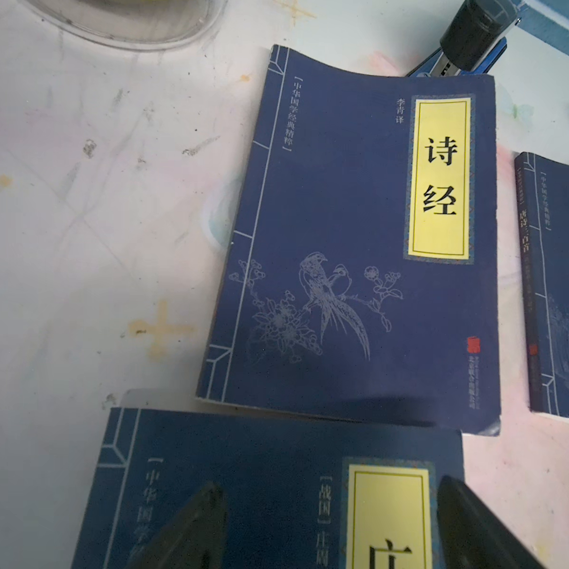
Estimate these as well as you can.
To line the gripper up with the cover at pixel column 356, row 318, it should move 1.1 cm right and 1.5 cm up.
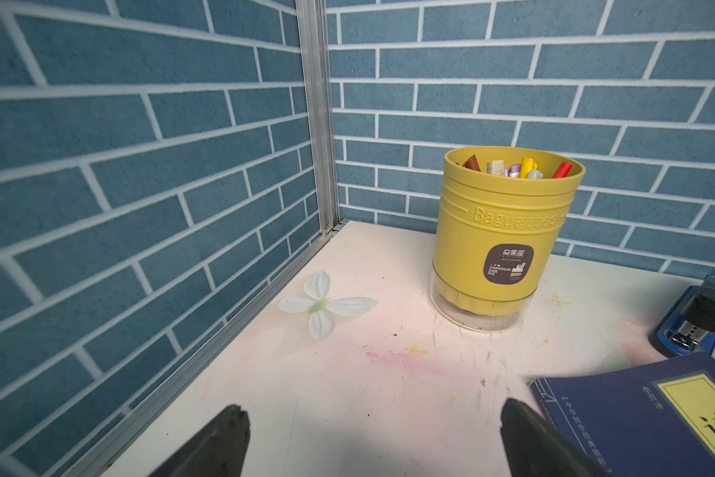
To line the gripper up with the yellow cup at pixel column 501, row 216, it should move 10.2 cm right and 1.5 cm up.
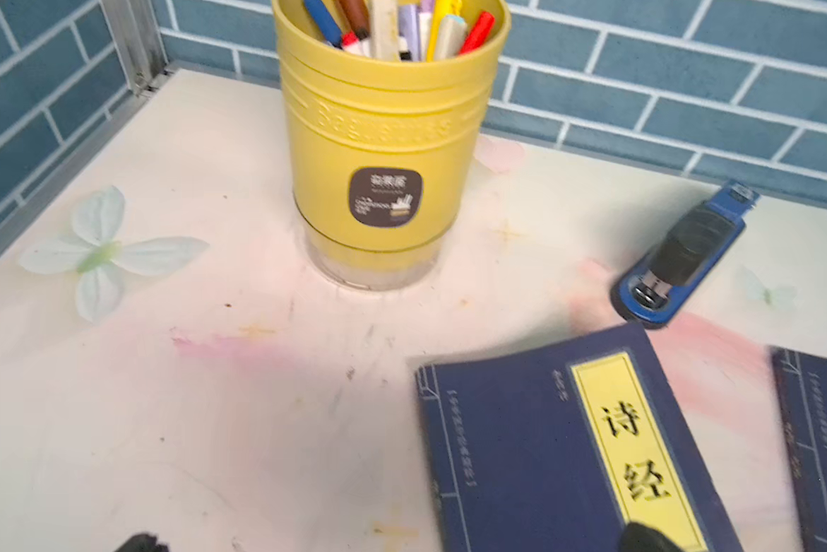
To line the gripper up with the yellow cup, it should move 0.5 cm left and 4.5 cm up.
